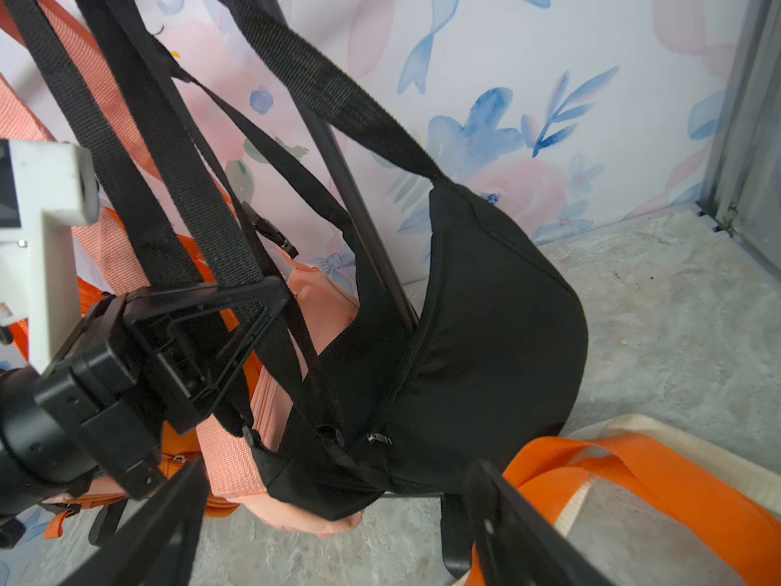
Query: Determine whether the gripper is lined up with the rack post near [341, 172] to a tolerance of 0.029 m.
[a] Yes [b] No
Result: [b]
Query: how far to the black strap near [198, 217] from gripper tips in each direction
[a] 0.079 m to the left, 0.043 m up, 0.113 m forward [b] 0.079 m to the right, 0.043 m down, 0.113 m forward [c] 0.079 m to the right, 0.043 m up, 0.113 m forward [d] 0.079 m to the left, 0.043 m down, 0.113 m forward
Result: [a]
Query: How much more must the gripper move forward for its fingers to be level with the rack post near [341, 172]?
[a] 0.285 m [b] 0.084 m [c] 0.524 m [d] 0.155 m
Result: [d]
